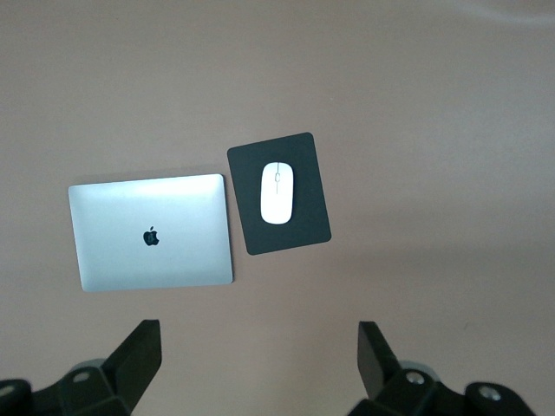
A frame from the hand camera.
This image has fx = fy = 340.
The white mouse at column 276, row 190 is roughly six centimetres across.
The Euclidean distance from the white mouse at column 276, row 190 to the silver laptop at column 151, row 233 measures twenty-six centimetres.
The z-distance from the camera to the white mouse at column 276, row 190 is sixty-two centimetres.
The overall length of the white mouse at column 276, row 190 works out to eleven centimetres.
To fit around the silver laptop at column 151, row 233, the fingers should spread twenty-one centimetres.
